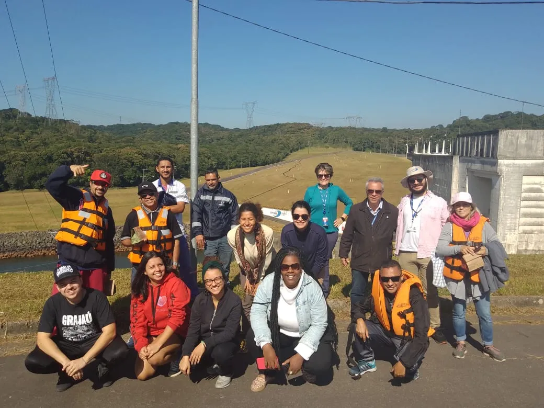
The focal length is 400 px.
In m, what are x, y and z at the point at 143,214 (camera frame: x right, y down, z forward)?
(-1.45, 0.12, 4.54)

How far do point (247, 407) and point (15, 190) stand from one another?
200ft

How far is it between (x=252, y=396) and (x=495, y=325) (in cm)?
335

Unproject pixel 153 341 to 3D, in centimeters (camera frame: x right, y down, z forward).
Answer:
(-114, 132, 388)

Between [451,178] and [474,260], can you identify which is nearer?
[474,260]

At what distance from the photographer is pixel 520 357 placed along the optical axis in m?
4.21

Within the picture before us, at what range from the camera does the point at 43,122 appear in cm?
5138

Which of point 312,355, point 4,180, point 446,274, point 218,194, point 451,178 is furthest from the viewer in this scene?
point 4,180

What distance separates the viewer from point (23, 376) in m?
3.77

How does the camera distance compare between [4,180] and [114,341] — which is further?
[4,180]

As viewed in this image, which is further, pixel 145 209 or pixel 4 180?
pixel 4 180

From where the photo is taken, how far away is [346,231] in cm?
493

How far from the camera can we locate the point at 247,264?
4578 millimetres

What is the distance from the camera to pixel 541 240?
1263cm

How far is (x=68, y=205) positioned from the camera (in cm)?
416

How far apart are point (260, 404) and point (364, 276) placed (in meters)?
2.07

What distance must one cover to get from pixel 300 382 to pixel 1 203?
191 ft

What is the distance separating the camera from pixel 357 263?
482 centimetres

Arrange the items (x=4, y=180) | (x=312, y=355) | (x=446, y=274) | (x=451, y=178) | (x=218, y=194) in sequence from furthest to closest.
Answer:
(x=4, y=180)
(x=451, y=178)
(x=218, y=194)
(x=446, y=274)
(x=312, y=355)

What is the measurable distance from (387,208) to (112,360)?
327 centimetres

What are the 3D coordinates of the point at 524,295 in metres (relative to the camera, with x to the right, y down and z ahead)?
(3.63, 1.31, 5.79)

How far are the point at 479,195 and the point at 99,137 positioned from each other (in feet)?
176

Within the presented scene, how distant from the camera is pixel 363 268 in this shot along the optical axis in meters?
4.76
